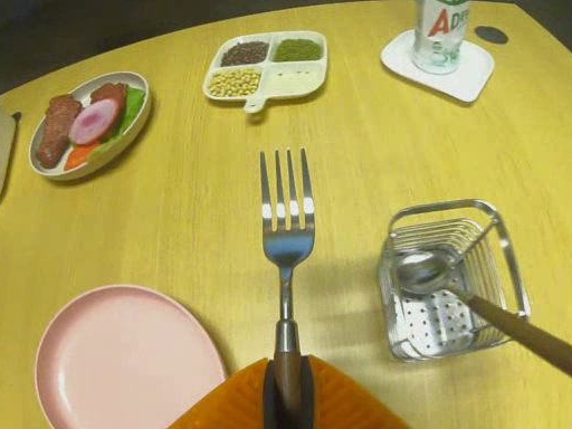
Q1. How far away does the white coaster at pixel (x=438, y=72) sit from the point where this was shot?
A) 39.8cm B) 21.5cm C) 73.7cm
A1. A

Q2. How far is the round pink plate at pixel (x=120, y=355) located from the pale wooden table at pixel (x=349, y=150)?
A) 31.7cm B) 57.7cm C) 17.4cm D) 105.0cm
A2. A

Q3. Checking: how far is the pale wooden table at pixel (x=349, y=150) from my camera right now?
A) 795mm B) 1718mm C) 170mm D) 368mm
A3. D

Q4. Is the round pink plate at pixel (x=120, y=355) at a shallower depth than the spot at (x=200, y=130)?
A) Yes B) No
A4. A

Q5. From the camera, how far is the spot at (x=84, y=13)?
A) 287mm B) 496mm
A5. B

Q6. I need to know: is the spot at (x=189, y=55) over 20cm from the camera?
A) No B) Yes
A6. B

